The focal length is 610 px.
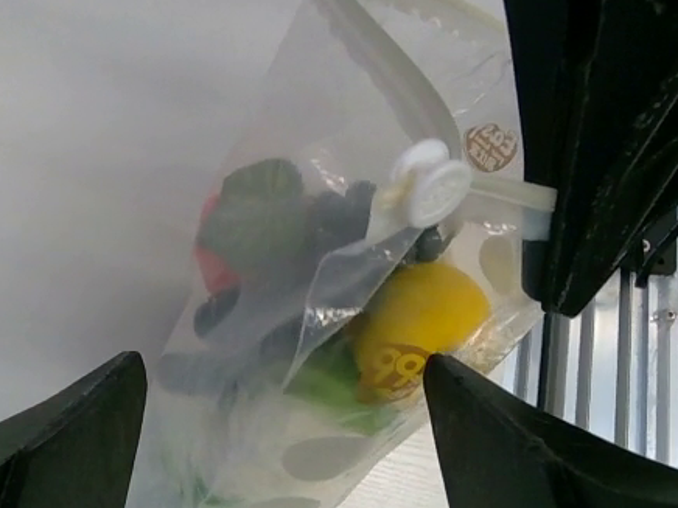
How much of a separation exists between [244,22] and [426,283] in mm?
378

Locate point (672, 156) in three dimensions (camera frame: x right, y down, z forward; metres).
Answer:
(0.070, -0.020, 0.133)

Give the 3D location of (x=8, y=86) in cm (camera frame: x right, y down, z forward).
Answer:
(-22.1, -11.2, 39.6)

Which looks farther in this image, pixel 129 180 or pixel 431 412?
pixel 129 180

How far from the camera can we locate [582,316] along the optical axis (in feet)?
1.44

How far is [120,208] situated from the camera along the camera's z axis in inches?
15.09

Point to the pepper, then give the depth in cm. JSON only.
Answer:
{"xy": [420, 327], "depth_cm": 14.5}

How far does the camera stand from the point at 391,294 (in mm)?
143

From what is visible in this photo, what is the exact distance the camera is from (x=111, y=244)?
373 mm

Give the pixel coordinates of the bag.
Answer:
[266,446]

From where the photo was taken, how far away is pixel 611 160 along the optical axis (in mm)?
117

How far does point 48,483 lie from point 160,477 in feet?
0.87

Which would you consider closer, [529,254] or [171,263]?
[529,254]

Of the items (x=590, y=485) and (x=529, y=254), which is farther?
(x=529, y=254)

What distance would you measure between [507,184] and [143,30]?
384mm

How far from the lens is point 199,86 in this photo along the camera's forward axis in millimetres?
432

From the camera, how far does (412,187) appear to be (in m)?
0.12

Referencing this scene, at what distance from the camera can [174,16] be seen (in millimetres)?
449

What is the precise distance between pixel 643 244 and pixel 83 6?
44.3 cm
